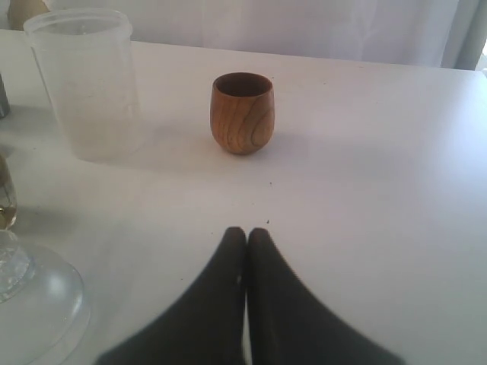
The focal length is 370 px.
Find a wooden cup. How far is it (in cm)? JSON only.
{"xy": [242, 113], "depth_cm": 39.5}
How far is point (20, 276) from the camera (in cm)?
23.8
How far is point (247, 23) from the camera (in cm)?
72.6
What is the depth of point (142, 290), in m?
0.292
